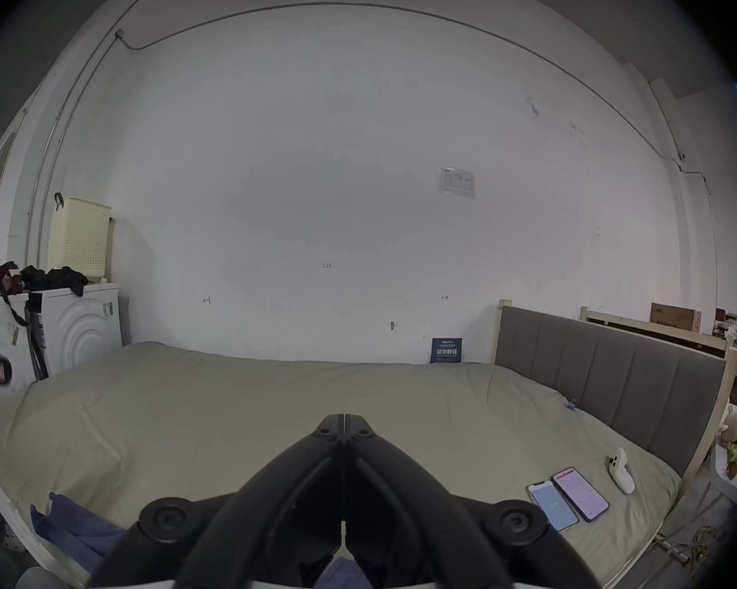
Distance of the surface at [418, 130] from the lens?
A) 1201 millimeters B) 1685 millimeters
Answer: A)
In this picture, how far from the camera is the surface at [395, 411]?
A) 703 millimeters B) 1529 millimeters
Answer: A)
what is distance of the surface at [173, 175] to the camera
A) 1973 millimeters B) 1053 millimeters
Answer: B)
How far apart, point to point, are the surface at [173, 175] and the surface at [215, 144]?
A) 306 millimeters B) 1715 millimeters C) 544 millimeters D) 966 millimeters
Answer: A)
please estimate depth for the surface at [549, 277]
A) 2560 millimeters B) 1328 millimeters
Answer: B)
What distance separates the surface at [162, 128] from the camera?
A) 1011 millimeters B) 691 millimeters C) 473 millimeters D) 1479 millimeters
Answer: A)
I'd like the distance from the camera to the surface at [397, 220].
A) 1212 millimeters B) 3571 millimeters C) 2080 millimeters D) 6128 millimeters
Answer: A)
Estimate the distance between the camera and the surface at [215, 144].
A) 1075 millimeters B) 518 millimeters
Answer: A)
